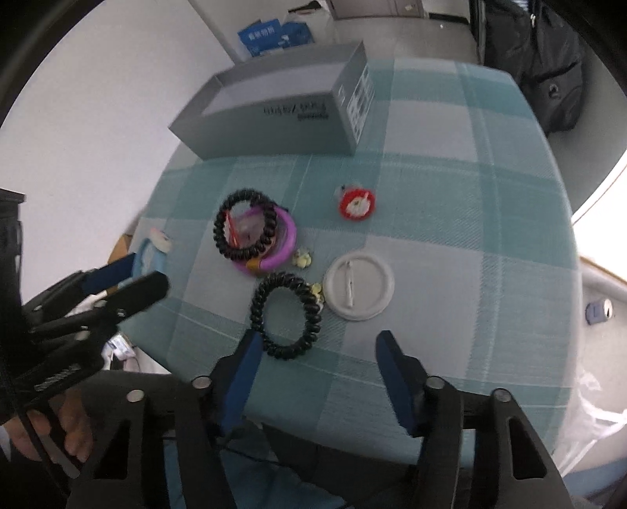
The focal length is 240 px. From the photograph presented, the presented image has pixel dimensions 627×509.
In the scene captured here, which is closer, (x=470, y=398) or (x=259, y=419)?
(x=470, y=398)

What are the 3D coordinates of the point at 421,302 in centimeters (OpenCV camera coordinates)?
(5.7, 1.8, 12.7)

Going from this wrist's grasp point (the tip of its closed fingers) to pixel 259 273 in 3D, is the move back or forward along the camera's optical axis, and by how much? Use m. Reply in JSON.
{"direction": "forward", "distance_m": 0.036}

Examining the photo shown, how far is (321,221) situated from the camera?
0.535ft

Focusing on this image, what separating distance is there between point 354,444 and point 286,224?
143 millimetres

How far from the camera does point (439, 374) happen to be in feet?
0.367

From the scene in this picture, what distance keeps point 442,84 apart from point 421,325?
0.235 metres

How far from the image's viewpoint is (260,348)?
0.109 metres

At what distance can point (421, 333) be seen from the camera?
4.82 inches

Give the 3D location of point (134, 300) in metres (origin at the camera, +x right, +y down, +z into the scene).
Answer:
(-0.110, 0.017, 0.111)

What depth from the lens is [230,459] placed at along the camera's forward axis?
0.717 ft

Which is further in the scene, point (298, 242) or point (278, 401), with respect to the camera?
point (298, 242)

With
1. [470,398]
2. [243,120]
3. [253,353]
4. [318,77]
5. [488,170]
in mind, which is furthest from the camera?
[318,77]

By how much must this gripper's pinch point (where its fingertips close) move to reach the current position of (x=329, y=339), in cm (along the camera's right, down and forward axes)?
(0.5, 0.4, 0.9)

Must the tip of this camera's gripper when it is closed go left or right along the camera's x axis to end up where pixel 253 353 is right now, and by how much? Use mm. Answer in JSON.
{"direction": "left", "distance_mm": 31}

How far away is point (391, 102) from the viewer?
0.177 metres

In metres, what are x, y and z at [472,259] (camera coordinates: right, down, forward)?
(0.091, -0.007, 0.123)

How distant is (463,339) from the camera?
0.370 feet

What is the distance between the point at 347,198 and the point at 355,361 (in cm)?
9.6

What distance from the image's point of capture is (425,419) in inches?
2.42

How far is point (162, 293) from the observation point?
0.126 metres

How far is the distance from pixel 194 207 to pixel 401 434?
9.94 inches

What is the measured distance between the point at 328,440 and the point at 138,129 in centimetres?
109.7

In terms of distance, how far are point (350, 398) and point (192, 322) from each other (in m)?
0.135

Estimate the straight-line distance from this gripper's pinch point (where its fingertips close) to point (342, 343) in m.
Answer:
0.014

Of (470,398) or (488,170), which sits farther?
(488,170)

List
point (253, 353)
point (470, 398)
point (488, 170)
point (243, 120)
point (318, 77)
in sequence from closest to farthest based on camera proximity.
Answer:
point (470, 398) → point (253, 353) → point (488, 170) → point (243, 120) → point (318, 77)
